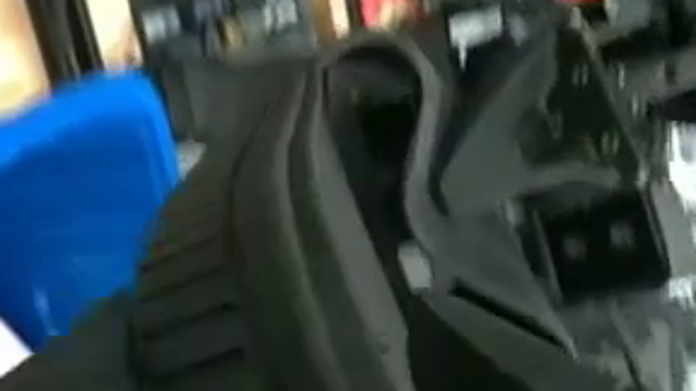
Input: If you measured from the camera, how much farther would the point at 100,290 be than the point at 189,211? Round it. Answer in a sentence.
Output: The range offset of the point at 100,290 beyond the point at 189,211 is 48 centimeters.
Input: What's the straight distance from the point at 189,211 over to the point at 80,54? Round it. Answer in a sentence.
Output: The estimated distance from the point at 80,54 to the point at 189,211 is 75 centimeters.
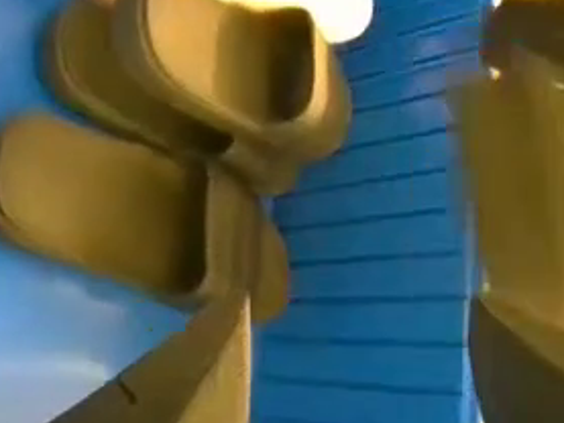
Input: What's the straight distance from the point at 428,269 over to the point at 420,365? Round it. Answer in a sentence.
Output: The estimated distance from the point at 420,365 to the point at 428,269 is 7 centimeters.
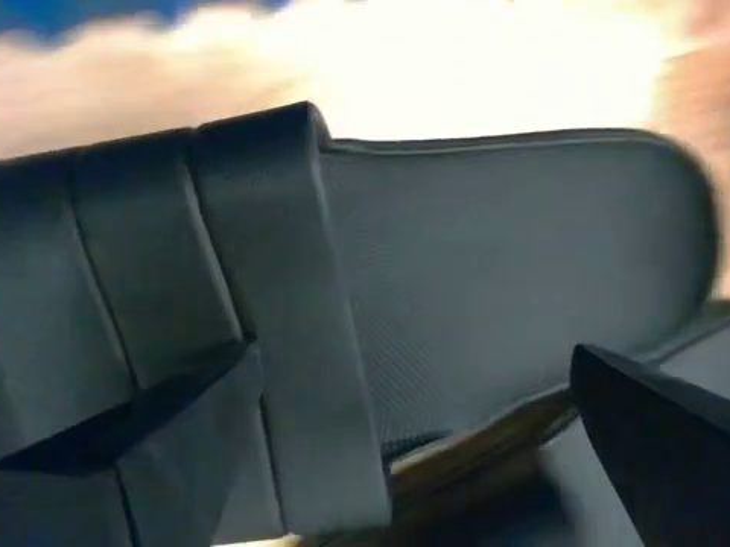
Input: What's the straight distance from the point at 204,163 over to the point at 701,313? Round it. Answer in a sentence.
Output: The estimated distance from the point at 701,313 to the point at 204,163 is 18 centimeters.
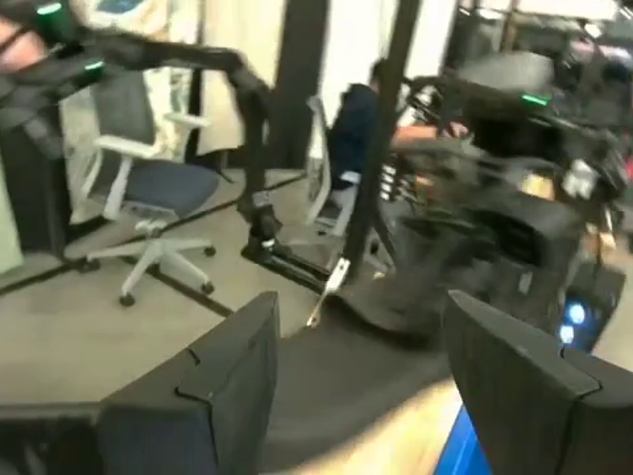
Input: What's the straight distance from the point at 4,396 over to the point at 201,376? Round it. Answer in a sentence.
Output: The estimated distance from the point at 201,376 to the point at 4,396 is 197 centimeters.
